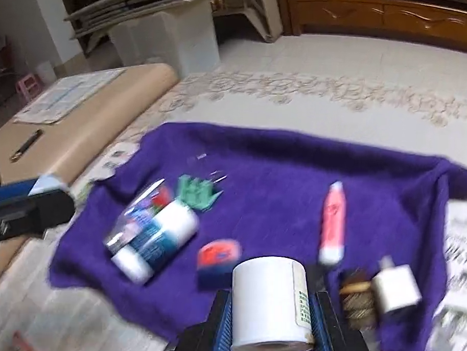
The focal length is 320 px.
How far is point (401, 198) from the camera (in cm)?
27.3
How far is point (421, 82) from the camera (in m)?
1.256
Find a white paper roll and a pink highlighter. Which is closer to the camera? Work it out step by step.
White paper roll: at (270, 290), depth ≈ 10.6 cm
Pink highlighter: at (332, 244), depth ≈ 24.1 cm
Comparison: 10.6 < 24.1
Closer: white paper roll
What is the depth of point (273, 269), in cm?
11.0
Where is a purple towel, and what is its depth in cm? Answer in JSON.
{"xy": [278, 179], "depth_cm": 31.5}
